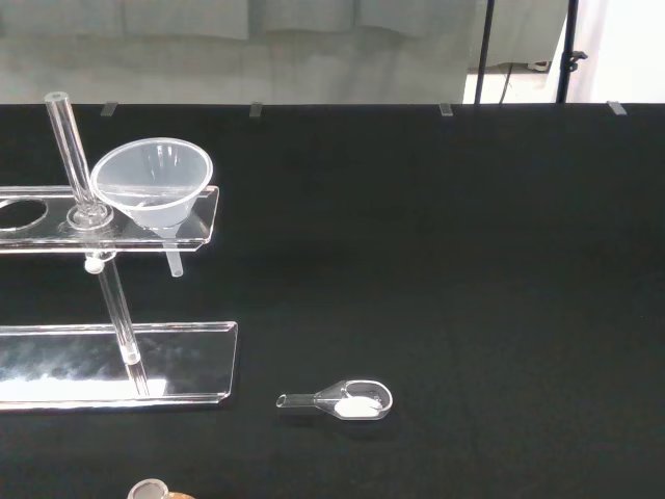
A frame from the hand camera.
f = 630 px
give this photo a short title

funnel stand and clear scoop

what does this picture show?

a clear plastic stand holding a white funnel sits on a black-covered table, with a small clear scoop lying to its right and a grey curtain behind.

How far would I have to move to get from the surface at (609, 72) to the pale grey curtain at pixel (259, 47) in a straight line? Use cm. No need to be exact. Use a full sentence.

The Euclidean distance from the surface at (609, 72) to the pale grey curtain at pixel (259, 47) measures 75 centimetres.

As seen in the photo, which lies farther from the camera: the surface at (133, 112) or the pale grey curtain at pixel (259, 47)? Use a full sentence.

Of the two, the surface at (133, 112) and the pale grey curtain at pixel (259, 47), the farther is the pale grey curtain at pixel (259, 47).

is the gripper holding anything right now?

no gripper can be seen in the photo, so nothing is shown being held.

